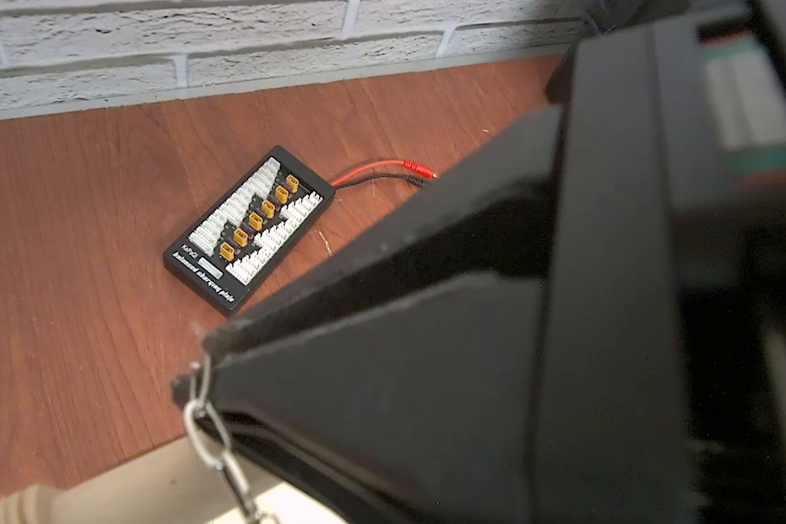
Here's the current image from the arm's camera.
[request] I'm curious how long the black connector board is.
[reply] Approximately 14.2 centimeters.
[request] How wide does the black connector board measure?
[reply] Just about 7.0 centimeters.
